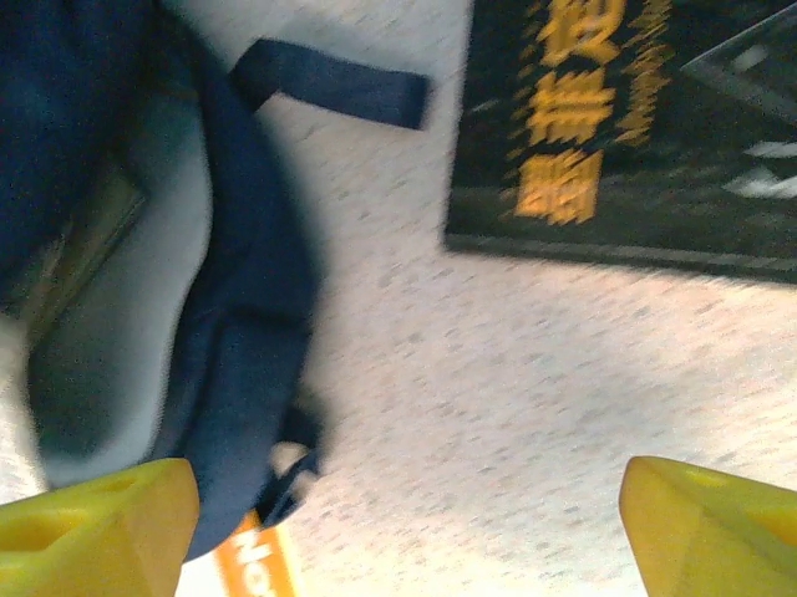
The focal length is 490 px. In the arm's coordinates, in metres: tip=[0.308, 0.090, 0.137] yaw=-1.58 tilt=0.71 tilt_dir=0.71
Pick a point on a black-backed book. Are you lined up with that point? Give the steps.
Black-backed book: pixel (623, 124)
Where the gripper would land if it went straight down: (555, 400)
Gap right in the image ≈ 0.031 m
Gap up in the image ≈ 0.103 m
Image right, in the arm's axes = (cos(yaw), sin(yaw)) = (cos(-1.58), sin(-1.58)) = (-0.009, -1.000)
Image up, in the arm's axes = (-sin(yaw), cos(yaw)) = (1.000, -0.009)
Move = gap right × image right + gap up × image up = 0.031 × (-0.009, -1.000) + 0.103 × (1.000, -0.009) = (0.103, -0.032) m
Goal = tip + move = (0.308, 0.090) + (0.103, -0.032) = (0.411, 0.058) m
Length of the move = √(0.103² + (-0.032)²) = 0.108 m
Lined up (within 0.02 m)? 0.108 ≥ 0.02, so no
